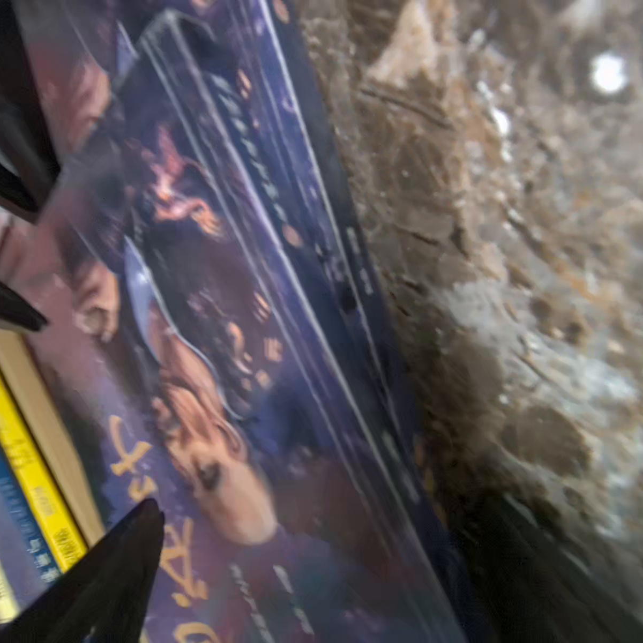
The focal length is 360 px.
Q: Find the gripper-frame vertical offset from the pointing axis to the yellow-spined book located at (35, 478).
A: Down 81 mm
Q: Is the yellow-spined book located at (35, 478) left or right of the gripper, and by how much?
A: Left 160 mm
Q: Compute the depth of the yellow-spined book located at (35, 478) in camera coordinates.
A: 202 mm
